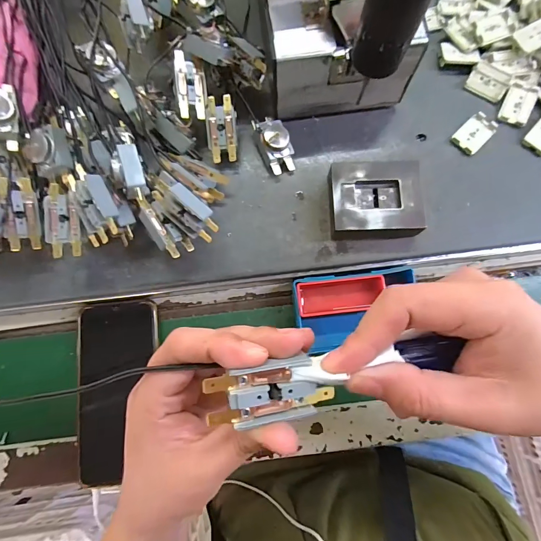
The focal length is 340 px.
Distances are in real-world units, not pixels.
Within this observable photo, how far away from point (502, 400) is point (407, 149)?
0.27 meters

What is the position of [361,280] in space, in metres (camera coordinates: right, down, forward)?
(0.086, 0.009, 0.322)

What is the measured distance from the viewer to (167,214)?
0.940ft

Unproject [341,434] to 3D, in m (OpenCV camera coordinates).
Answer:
(0.067, 0.155, 0.321)

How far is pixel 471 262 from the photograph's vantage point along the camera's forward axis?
0.34m

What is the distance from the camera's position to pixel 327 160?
34.0 cm

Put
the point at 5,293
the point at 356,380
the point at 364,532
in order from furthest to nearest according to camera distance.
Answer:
the point at 5,293 → the point at 364,532 → the point at 356,380

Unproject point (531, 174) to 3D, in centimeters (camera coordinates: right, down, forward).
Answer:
(25.4, -9.4, 33.1)

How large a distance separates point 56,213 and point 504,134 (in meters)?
0.42

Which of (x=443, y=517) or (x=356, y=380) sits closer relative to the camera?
(x=356, y=380)

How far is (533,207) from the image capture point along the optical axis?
1.077 ft

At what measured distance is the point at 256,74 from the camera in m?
0.31

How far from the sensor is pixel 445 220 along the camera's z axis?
0.33 metres

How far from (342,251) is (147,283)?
18.7 cm

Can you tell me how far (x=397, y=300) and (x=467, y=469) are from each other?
0.36 m

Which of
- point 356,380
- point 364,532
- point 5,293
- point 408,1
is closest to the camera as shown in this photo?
point 356,380

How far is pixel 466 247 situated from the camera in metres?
0.33

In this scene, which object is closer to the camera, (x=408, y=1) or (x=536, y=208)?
(x=408, y=1)

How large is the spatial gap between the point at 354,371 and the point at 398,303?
36mm

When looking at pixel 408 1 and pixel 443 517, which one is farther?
pixel 443 517

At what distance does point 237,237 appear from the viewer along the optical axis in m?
0.33

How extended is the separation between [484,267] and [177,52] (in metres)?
0.36

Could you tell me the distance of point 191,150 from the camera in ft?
1.07
